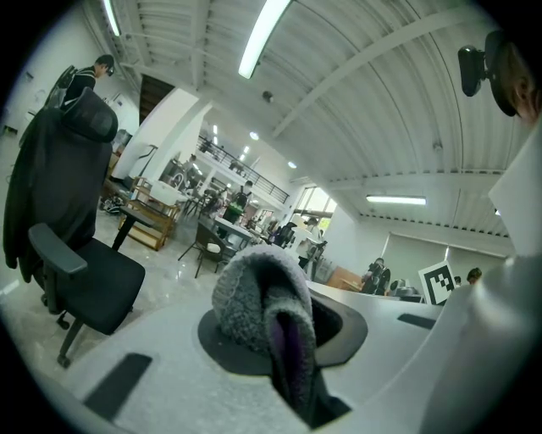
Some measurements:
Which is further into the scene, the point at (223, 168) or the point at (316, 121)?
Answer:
The point at (223, 168)
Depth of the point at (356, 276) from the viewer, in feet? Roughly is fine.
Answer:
11ft
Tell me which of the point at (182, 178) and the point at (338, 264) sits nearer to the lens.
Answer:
The point at (182, 178)
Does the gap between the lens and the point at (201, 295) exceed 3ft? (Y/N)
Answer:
Y
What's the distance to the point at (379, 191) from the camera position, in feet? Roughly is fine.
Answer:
8ft
